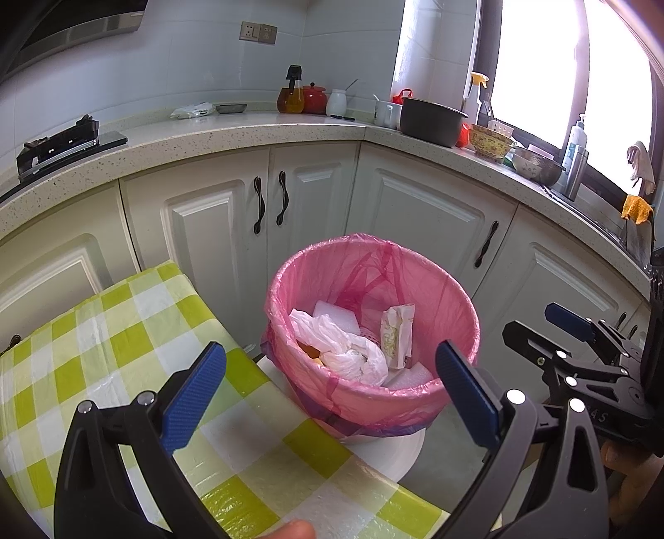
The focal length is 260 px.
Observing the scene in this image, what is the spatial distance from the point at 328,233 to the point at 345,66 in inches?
26.81

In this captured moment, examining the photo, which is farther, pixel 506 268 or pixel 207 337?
pixel 506 268

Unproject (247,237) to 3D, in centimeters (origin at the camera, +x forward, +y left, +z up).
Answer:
(53.8, 18.1, 7.7)

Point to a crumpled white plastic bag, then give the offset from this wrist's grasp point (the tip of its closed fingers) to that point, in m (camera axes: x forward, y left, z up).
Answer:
(345, 348), offset (0.171, -0.018, -0.057)

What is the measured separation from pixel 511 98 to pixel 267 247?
1.27 meters

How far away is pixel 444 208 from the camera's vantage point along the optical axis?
578 millimetres

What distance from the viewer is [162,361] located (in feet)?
0.77

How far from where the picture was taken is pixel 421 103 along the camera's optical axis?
1.604ft

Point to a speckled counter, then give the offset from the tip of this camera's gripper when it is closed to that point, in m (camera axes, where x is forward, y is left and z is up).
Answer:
[249,133], offset (0.243, 0.137, 0.271)

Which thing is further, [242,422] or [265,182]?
[265,182]

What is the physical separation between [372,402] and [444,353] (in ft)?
0.36

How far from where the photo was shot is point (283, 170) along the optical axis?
20.36 inches

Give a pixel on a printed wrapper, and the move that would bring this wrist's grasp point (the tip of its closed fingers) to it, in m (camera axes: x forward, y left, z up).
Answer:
(396, 332), offset (0.219, -0.094, -0.050)

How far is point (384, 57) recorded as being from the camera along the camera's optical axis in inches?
25.58

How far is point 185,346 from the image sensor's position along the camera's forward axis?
0.26 m

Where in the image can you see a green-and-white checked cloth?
(104, 353)

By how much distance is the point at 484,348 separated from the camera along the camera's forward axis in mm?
638

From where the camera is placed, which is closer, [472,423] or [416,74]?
[472,423]

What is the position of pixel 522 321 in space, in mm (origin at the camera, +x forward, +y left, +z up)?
(523, -502, -129)

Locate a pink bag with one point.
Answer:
(374, 409)

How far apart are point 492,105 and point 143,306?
4.769ft

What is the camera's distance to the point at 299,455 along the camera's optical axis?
18.9cm
